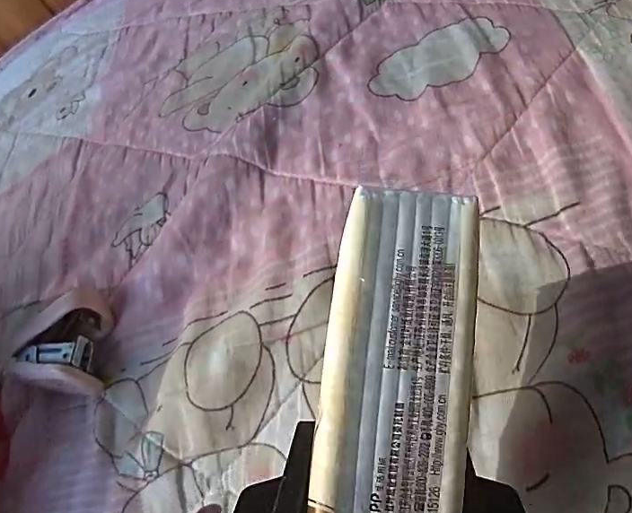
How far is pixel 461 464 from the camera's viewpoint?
0.261 ft

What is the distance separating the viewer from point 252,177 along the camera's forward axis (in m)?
0.25

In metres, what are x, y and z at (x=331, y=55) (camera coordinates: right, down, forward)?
(0.007, -0.104, 0.273)

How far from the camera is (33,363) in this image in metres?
0.22

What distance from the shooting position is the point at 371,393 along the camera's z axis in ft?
0.28

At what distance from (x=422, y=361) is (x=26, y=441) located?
22.7 cm

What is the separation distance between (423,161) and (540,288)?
72mm

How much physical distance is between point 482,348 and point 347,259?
8.4 centimetres

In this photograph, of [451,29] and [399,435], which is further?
[451,29]

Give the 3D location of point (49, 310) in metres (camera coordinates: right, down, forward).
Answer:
(-0.124, 0.023, 0.236)

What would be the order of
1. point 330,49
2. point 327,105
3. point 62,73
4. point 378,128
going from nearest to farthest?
point 378,128 → point 327,105 → point 330,49 → point 62,73

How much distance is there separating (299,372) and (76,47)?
16.96 inches

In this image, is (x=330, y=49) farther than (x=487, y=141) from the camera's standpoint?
Yes

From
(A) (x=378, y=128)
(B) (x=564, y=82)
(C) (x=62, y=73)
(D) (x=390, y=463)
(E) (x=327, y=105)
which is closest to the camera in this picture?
(D) (x=390, y=463)

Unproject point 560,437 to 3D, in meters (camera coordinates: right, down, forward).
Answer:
(0.067, 0.050, 0.136)

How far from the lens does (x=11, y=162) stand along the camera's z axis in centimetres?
40.1

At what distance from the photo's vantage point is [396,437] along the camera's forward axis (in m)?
0.08

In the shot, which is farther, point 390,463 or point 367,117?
point 367,117

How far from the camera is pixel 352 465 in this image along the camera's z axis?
80 mm

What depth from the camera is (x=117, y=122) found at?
13.38 inches

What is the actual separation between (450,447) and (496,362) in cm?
8.3

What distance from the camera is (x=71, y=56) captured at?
460mm

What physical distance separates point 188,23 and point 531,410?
350 millimetres
